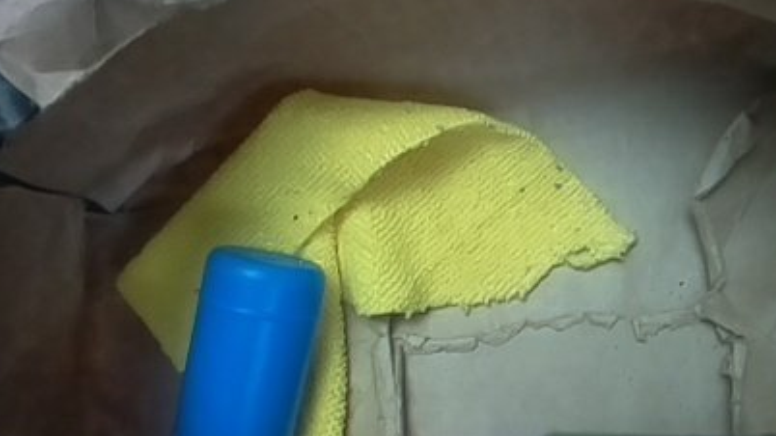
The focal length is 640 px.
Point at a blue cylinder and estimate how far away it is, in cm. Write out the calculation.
Pixel: (249, 346)
Edge pixels: (190, 347), (308, 370)
Span in pixels = √((308 − 190)² + (370 − 347)²) = 120 px
Actual span ≈ 3.3 cm
Depth = focal length × actual span ÷ span in pixels = 640 × 3.3 ÷ 120 = 17.6 cm
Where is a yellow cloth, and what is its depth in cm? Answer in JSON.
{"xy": [398, 215], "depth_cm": 20.2}
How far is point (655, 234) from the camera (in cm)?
20.6
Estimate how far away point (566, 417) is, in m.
0.205
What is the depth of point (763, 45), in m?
0.196
